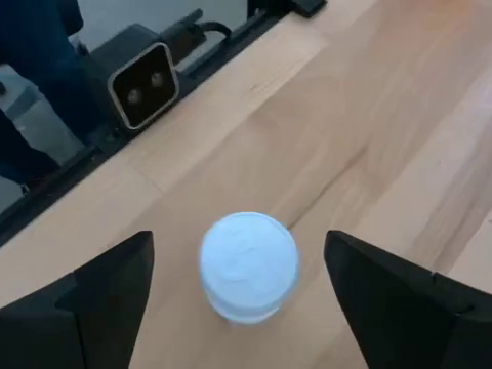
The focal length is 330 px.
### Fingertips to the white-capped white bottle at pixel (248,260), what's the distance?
I estimate 0.7 centimeters.

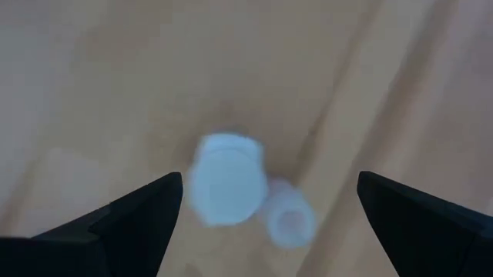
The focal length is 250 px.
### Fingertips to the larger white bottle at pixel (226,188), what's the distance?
I estimate 2.4 centimeters.

